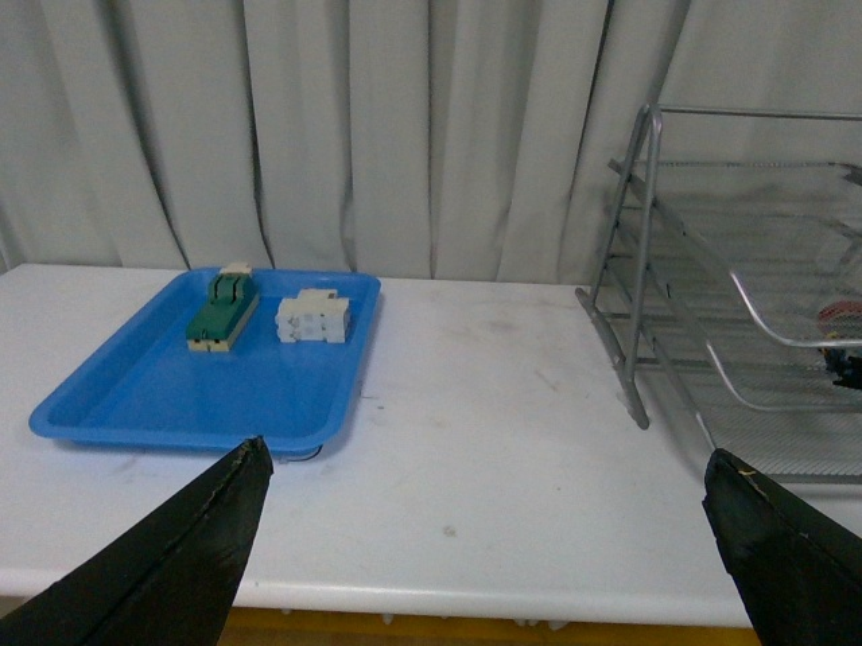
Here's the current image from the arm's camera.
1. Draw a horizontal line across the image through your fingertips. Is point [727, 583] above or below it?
below
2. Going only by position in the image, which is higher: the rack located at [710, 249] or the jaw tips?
the rack located at [710, 249]
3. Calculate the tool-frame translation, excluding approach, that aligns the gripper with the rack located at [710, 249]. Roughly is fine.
19 centimetres to the right and 7 centimetres down
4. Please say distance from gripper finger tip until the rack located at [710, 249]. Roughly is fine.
35 centimetres
